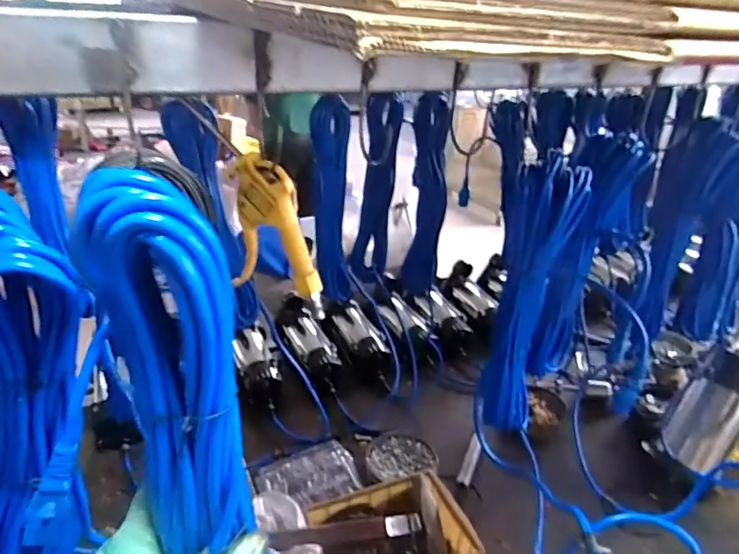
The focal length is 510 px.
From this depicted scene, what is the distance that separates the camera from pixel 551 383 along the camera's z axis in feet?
3.94

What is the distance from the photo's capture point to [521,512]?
0.88 m

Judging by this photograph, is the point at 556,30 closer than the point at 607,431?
Yes

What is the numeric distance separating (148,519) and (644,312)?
740mm

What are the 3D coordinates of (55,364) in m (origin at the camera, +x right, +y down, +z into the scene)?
(-0.230, 0.064, 0.373)

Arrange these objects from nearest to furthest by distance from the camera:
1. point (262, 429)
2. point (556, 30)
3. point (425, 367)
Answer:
point (556, 30) → point (262, 429) → point (425, 367)

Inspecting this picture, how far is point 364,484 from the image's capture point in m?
0.93

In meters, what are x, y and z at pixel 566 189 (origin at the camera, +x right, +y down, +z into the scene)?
(0.206, -0.091, 0.534)

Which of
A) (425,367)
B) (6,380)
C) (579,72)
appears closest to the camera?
(6,380)

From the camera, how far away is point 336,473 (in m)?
0.95

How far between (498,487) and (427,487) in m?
0.15

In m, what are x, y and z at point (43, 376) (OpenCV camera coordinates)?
(-0.241, 0.074, 0.377)

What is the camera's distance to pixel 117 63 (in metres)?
0.37

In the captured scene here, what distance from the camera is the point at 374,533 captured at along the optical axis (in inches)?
30.63

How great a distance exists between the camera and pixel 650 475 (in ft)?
3.22

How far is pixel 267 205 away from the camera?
1.414 ft

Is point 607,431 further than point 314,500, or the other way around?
point 607,431

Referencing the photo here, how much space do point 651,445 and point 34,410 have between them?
3.351 feet

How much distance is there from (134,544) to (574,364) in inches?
44.96

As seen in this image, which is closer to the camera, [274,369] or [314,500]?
[314,500]

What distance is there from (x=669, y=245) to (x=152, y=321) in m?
0.74

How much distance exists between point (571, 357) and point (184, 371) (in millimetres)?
1170

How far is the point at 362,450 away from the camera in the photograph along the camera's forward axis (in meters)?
0.99
